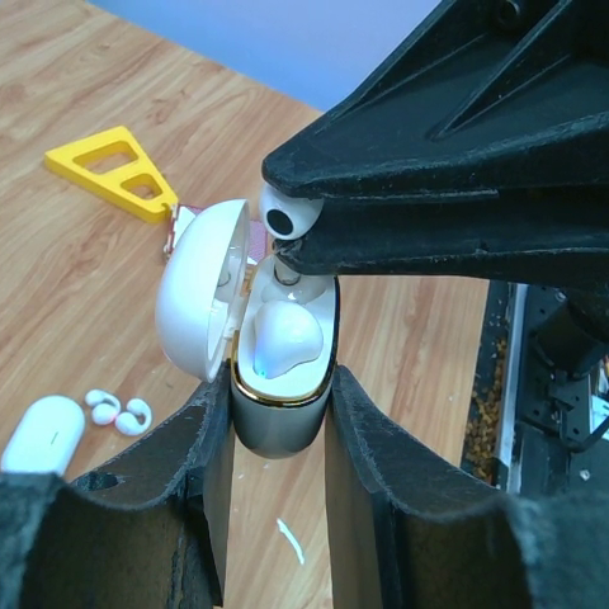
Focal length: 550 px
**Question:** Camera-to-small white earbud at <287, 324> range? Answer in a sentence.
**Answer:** It's roughly 11.4 cm from the lens.

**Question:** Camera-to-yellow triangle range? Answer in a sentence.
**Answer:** It's roughly 52.7 cm from the lens.

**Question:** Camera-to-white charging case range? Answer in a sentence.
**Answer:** It's roughly 10.7 cm from the lens.

